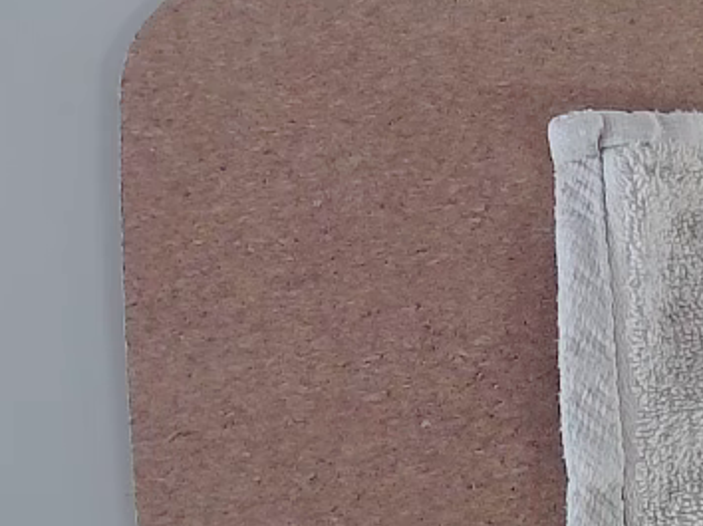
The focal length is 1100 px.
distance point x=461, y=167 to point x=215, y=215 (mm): 60
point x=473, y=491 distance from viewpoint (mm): 235
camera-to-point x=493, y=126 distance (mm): 266
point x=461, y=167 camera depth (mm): 262
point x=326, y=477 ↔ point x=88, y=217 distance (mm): 86
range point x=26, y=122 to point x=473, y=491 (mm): 145
